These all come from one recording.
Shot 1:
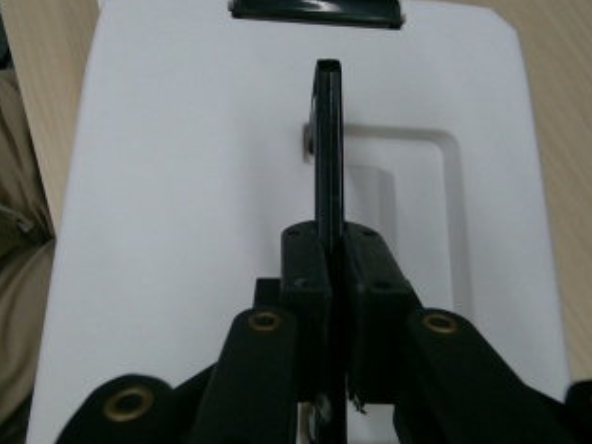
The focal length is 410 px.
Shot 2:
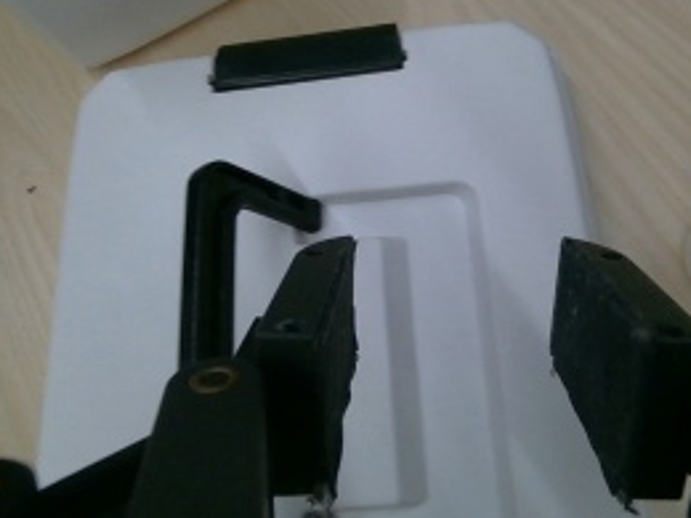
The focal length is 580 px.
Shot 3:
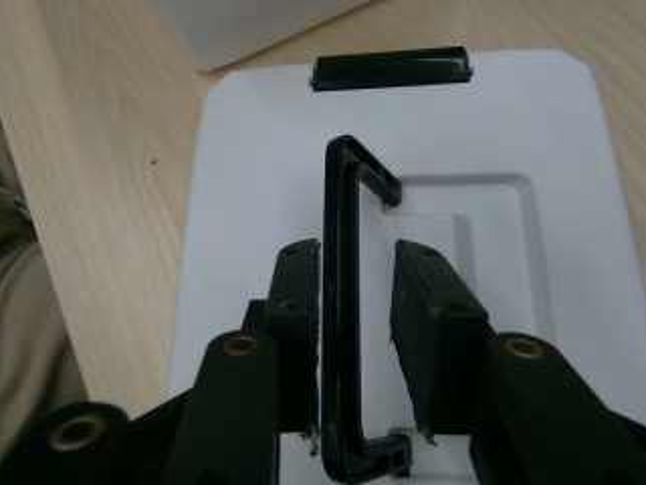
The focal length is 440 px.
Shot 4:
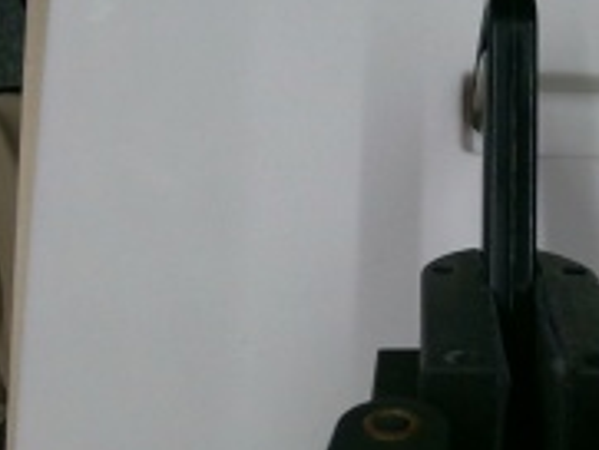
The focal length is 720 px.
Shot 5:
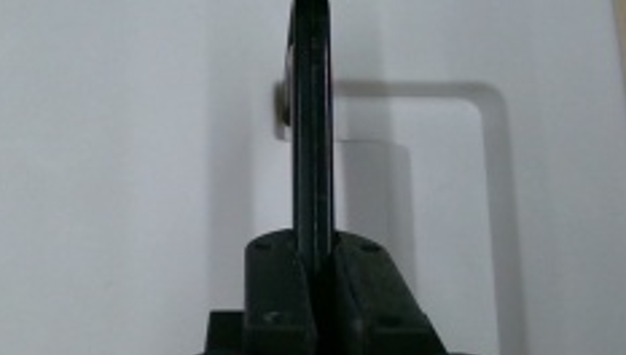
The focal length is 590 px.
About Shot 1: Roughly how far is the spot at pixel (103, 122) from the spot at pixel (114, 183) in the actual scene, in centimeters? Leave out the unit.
2.9
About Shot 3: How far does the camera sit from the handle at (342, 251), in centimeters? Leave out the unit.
10.4
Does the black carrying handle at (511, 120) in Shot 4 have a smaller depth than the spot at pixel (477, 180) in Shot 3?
yes
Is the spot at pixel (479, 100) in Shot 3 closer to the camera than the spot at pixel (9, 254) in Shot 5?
no
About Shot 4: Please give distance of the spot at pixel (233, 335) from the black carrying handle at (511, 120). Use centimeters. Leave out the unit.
9.7
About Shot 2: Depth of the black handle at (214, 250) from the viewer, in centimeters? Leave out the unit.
14.9
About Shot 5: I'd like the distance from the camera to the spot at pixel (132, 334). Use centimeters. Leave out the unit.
15.7
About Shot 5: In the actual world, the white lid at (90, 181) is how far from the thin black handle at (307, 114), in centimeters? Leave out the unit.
8.4
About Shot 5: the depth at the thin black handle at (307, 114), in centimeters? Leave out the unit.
11.4
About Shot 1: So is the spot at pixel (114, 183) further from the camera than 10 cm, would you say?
yes
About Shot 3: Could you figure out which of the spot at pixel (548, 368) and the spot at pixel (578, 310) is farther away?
spot at pixel (578, 310)
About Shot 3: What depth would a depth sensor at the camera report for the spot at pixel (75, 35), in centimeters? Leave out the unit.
25.6
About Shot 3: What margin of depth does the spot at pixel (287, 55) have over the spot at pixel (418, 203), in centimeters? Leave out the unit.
5.6
